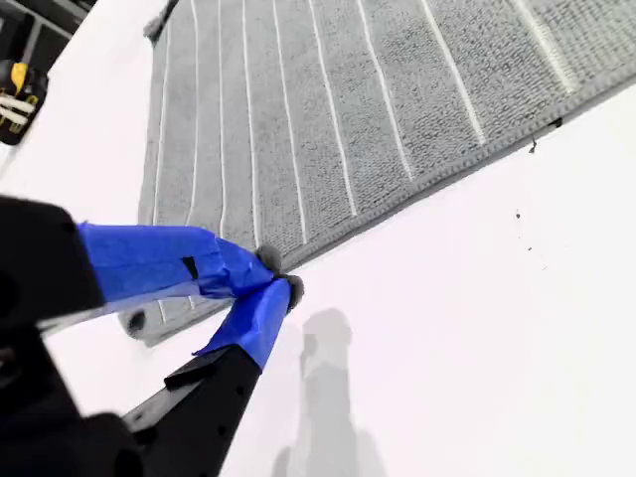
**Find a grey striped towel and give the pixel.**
(328, 109)

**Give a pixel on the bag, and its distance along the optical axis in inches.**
I can't see the bag here.

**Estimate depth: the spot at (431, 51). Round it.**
Approx. 6 in.

